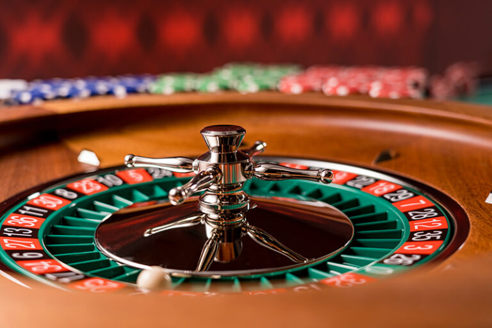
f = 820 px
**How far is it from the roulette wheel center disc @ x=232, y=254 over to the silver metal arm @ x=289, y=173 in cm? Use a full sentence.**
The distance separating the roulette wheel center disc @ x=232, y=254 and the silver metal arm @ x=289, y=173 is roughly 7.3 centimeters.

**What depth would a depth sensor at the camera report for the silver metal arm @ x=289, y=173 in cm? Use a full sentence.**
The depth of the silver metal arm @ x=289, y=173 is 55.6 centimeters.

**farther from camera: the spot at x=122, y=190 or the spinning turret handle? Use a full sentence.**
Of the spot at x=122, y=190 and the spinning turret handle, the one with the larger depth is the spot at x=122, y=190.

